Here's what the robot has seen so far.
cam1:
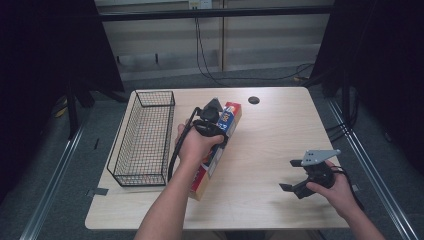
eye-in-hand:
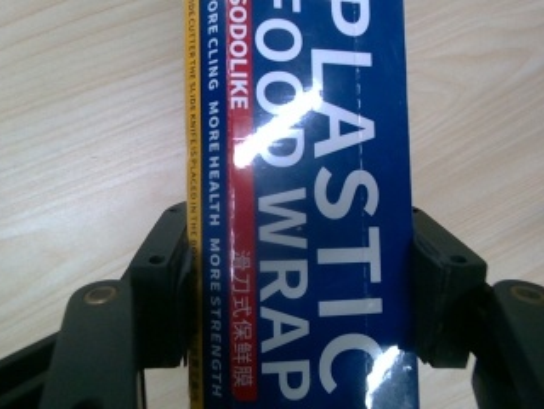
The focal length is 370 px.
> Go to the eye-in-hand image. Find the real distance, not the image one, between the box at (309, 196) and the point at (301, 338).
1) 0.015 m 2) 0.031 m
2
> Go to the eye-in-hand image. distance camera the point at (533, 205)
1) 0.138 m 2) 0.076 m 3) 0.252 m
3
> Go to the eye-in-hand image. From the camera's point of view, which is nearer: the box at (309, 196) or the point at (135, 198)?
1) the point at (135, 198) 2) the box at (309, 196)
2
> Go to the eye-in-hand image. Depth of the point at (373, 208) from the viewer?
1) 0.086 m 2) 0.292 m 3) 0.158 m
1
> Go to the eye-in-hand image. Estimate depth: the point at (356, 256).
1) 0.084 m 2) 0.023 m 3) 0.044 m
1
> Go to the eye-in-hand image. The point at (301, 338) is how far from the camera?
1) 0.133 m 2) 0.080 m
2
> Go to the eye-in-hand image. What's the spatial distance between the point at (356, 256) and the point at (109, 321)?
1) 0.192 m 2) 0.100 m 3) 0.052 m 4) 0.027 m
3
